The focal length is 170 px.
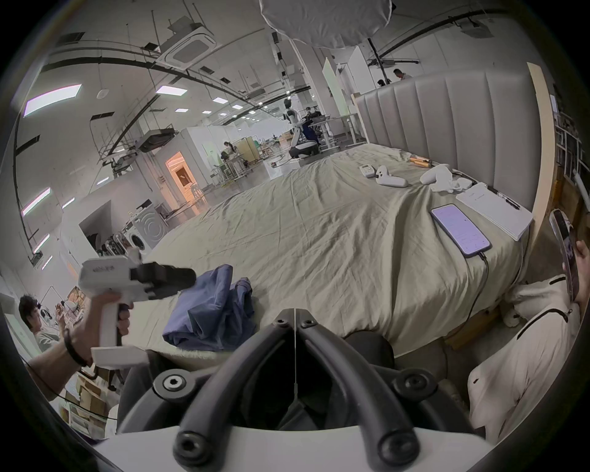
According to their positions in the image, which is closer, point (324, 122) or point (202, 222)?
point (202, 222)

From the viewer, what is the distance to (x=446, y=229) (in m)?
0.279

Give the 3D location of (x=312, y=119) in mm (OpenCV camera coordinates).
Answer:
(404, -2815, 3590)

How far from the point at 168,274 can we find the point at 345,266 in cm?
33.2

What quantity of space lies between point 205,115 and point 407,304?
8.890 meters

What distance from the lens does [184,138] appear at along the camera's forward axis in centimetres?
557.7

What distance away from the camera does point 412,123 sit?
51.9cm

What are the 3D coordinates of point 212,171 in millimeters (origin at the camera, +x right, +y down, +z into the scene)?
(-3489, -2736, 6472)

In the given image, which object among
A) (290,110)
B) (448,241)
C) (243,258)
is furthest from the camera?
(290,110)

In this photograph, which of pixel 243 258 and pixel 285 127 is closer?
pixel 243 258

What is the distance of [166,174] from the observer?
6185 millimetres

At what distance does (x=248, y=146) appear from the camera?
20.984 ft

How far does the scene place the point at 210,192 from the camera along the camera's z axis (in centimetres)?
601.6

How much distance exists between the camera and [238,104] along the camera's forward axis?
5927 mm

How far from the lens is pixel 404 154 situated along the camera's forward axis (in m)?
0.648

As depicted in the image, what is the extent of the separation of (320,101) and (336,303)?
20.626 ft

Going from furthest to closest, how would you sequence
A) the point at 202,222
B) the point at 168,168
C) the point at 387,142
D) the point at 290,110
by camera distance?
the point at 168,168 → the point at 290,110 → the point at 202,222 → the point at 387,142

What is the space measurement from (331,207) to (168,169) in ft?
27.885

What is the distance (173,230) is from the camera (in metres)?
1.321

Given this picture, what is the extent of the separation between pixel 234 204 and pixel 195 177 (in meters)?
7.126

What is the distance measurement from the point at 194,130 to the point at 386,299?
8.348m

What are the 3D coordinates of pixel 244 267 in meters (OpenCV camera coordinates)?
(-0.138, 0.086, 0.454)

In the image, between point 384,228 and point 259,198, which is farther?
point 259,198
